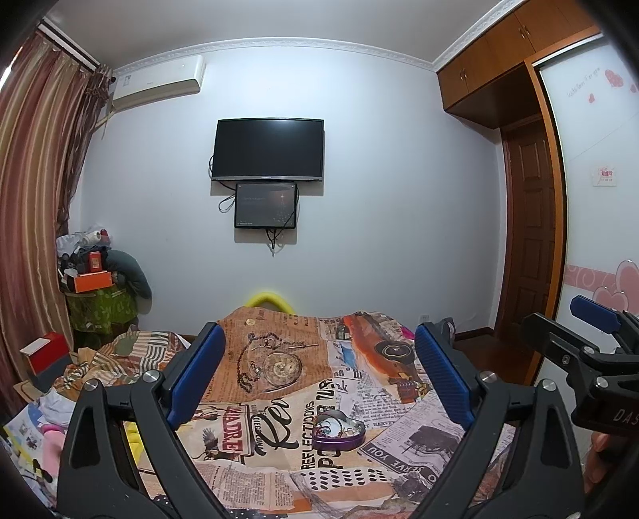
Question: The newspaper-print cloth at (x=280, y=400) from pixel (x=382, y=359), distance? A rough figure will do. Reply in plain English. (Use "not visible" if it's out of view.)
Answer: Taking depth into account, the newspaper-print cloth at (x=280, y=400) and pixel (x=382, y=359) are 44 centimetres apart.

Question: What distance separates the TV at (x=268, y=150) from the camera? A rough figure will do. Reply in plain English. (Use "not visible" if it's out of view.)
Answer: Measured from the camera, the TV at (x=268, y=150) is 144 centimetres away.

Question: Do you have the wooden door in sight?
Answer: Yes.

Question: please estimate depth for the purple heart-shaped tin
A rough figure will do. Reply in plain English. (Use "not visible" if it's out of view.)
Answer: Along the camera's viewing axis, the purple heart-shaped tin is 37 centimetres out.

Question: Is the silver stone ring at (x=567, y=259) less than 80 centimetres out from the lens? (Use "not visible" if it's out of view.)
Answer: not visible

